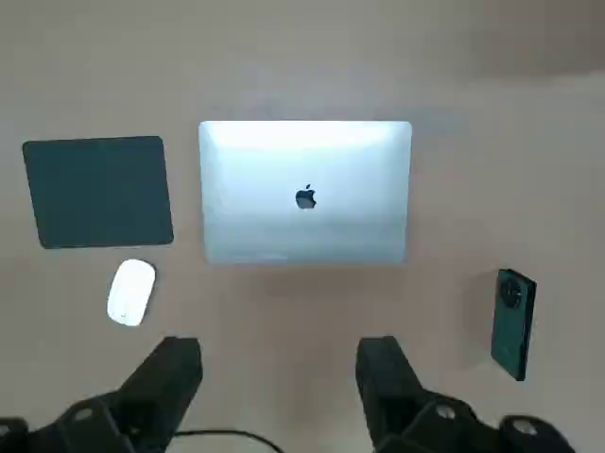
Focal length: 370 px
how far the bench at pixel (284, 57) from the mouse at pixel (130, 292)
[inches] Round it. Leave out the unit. 17
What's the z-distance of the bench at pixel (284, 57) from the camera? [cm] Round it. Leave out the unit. 51
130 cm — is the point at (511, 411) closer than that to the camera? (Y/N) Y
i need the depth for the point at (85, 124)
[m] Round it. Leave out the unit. 0.53
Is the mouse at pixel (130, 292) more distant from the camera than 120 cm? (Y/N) N
